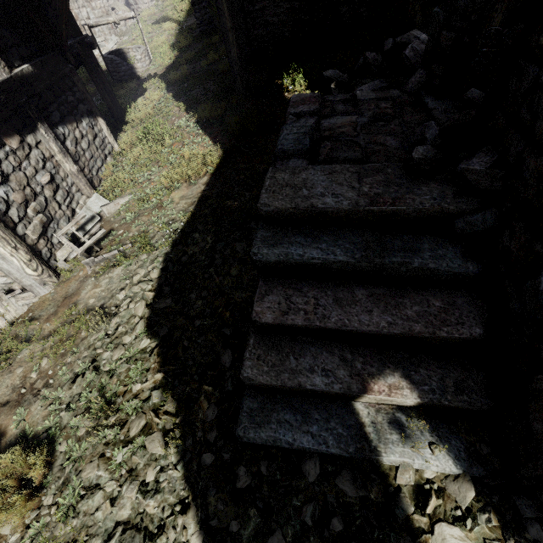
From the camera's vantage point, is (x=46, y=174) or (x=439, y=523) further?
(x=46, y=174)

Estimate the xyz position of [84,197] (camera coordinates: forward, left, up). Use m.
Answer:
(6.21, 4.28, 1.70)

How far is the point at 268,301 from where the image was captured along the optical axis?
118 inches

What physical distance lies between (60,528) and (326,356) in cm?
321

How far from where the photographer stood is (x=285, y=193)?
3145 mm

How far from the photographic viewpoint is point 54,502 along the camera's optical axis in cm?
291

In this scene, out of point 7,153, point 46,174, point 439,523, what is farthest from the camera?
point 46,174

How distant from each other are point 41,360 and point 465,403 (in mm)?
5454

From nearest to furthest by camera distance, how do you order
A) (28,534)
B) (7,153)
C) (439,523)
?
(439,523), (28,534), (7,153)

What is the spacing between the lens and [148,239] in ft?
16.9

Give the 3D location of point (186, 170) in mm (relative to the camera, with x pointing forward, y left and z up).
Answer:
(6102, 1916, 2259)

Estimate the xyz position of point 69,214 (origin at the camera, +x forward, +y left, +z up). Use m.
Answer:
(5.77, 4.28, 1.22)

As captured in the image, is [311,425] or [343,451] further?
[311,425]

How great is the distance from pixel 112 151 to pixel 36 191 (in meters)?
3.39

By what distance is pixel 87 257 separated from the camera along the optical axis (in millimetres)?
5227

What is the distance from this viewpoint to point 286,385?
2.72m

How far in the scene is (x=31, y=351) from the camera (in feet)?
13.8

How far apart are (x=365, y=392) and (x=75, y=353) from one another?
157 inches

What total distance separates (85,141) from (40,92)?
1.20m

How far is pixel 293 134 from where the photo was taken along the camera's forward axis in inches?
158

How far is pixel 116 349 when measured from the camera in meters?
3.88

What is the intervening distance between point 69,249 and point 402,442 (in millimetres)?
6266

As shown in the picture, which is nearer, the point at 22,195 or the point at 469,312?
the point at 469,312
